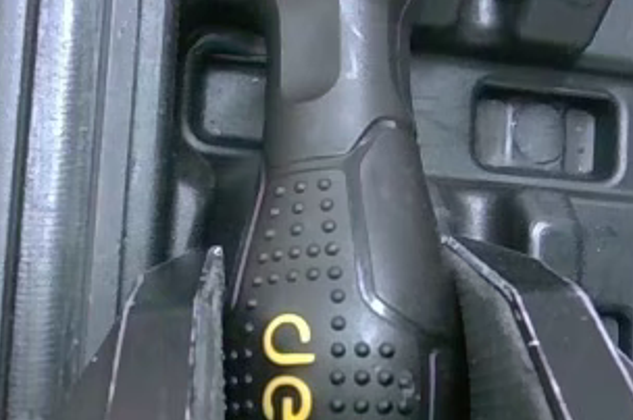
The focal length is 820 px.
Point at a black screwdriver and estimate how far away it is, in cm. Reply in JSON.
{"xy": [344, 346], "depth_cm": 7.7}
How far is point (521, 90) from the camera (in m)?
0.122
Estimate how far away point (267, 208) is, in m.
0.084
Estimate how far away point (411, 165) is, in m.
0.084
